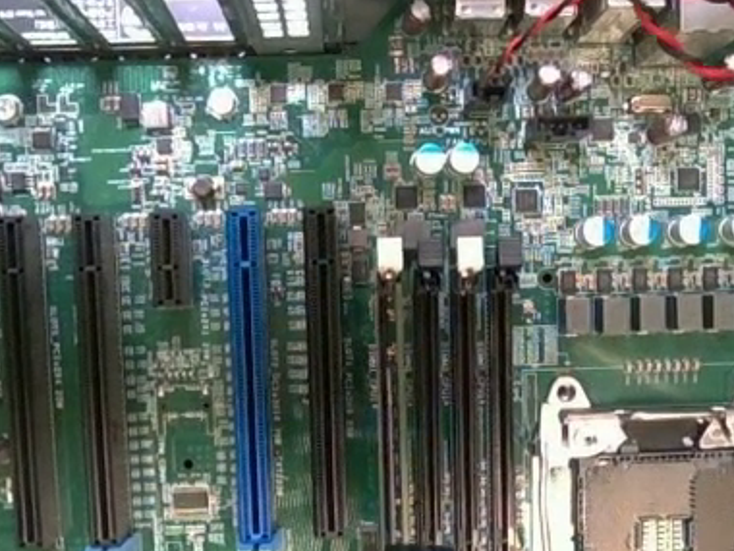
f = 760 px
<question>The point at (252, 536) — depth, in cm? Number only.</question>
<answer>20.1</answer>
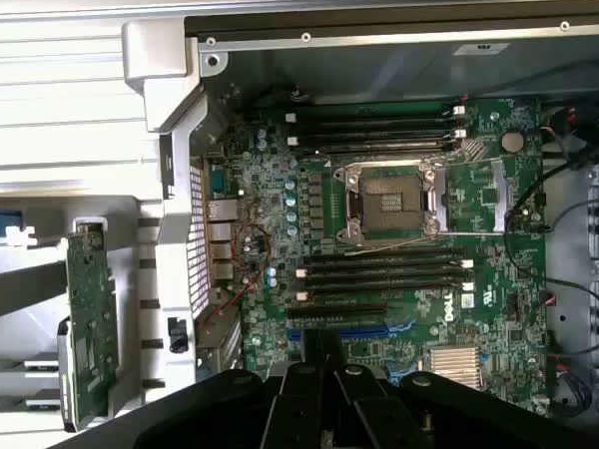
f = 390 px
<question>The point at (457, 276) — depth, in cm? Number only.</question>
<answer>36.0</answer>
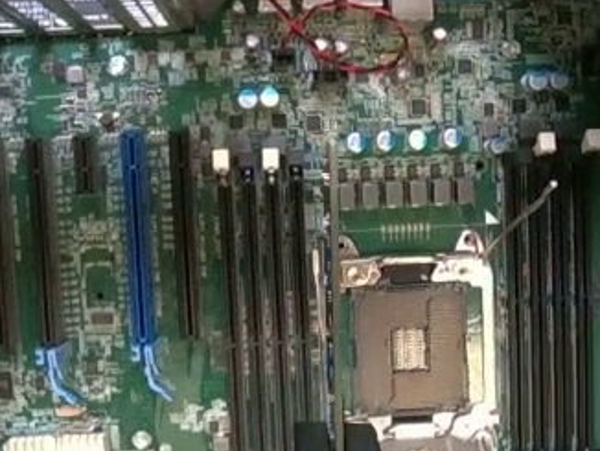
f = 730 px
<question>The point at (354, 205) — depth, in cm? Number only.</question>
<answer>31.5</answer>
